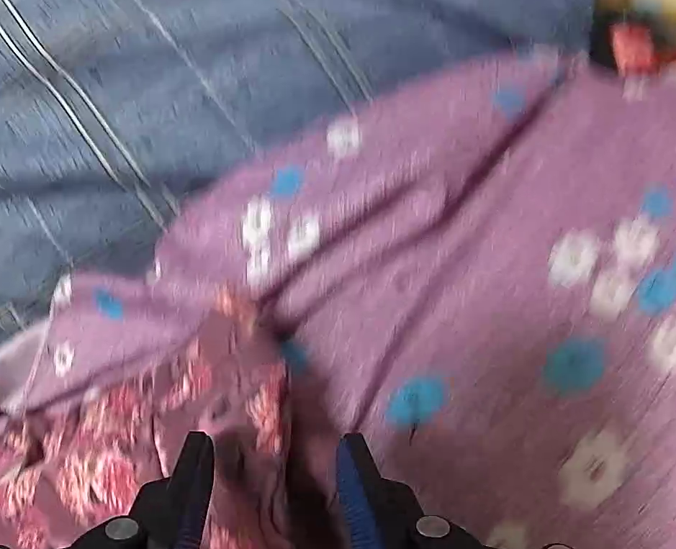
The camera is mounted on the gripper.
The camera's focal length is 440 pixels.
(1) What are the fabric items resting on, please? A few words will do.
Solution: A blue striped cloth, like a bedsheet
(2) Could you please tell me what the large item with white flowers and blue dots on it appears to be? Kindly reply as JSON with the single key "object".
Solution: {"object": "purple garment"}
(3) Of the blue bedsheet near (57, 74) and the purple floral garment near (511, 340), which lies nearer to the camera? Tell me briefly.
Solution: The purple floral garment is closer.
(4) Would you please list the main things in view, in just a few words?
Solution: Two patterned fabric items, striped cloth, black gripper fingers
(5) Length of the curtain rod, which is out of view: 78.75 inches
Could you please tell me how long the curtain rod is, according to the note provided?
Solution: The curtain rod is 78.75 inches long.
